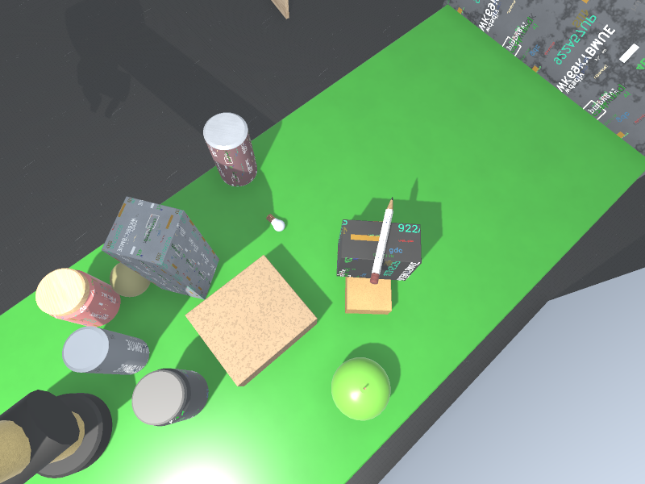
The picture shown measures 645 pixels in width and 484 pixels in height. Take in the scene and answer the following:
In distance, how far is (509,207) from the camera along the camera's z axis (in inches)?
27.10

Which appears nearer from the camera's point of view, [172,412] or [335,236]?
[172,412]

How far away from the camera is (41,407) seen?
44.4cm

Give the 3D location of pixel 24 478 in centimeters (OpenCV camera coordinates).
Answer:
(-32.3, 25.6, 42.5)

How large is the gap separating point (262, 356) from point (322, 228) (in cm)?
23.6

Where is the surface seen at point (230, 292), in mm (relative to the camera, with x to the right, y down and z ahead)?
(-132, 72, 561)

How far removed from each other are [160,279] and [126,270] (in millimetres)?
78

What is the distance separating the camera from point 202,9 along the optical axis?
1665 millimetres

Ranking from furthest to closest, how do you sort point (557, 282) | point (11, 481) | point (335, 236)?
1. point (557, 282)
2. point (335, 236)
3. point (11, 481)

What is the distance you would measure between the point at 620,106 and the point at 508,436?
2.113ft

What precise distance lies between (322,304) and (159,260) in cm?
27.0

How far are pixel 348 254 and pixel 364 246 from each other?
2.4 cm

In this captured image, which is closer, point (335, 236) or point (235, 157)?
point (235, 157)

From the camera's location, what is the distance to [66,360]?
17.90 inches

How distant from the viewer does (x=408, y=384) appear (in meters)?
0.584

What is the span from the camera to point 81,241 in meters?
1.301

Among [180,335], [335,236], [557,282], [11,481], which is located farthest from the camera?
[557,282]

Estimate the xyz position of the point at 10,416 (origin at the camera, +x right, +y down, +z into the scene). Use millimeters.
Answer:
(-335, 188, 423)

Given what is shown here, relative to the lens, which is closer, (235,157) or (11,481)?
(11,481)

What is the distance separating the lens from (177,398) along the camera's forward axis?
462 mm

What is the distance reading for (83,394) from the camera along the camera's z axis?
0.547m

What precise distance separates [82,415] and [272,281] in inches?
12.07

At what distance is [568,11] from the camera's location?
2.226ft
